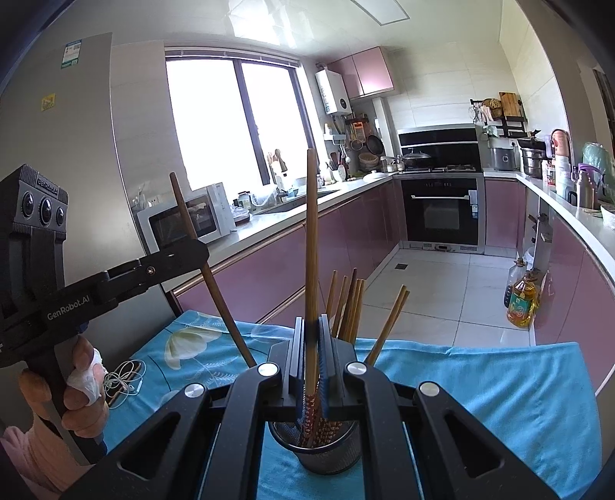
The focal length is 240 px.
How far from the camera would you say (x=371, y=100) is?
2.272 metres

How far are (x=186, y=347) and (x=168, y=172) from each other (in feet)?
3.677

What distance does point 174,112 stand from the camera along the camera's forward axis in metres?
1.144

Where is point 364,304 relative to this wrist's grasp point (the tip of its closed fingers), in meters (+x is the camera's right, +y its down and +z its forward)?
(0.420, 0.250, 1.609)

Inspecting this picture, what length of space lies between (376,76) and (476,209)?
1754 mm

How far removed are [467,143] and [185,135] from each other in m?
2.553

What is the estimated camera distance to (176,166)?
1163mm

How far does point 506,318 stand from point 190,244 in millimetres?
1714

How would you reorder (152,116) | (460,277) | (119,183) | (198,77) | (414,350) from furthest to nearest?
(460,277) > (198,77) > (152,116) > (119,183) > (414,350)

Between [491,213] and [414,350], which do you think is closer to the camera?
[414,350]

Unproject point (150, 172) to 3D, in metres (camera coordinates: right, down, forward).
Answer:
(-0.888, -0.524, 1.028)

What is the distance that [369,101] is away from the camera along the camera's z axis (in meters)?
2.296

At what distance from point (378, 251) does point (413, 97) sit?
1.886m

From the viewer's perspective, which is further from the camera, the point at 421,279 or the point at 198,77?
the point at 421,279

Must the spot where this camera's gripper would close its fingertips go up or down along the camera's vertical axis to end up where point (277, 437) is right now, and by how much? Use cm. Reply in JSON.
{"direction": "down", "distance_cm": 12.0}

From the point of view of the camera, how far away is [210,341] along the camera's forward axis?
1.602ft

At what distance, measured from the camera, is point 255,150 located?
174.3 cm

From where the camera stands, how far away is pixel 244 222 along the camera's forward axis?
131.2 centimetres

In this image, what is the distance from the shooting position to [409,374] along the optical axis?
0.300 meters

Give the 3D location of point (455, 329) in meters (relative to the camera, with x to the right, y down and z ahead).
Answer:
(0.910, 0.395, 1.221)

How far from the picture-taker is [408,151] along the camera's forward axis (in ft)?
7.403

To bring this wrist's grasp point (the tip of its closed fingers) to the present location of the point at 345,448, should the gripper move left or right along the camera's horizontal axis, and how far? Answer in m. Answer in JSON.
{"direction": "right", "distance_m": 0.034}

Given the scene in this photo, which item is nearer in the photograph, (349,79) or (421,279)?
(421,279)

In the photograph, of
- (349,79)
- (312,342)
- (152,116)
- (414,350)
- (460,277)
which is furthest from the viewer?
(349,79)

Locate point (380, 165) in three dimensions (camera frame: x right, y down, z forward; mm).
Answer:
(846, -1190, 2528)

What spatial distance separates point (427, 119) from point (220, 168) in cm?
225.5

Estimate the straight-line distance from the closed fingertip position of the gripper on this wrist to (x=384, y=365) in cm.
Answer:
25.6
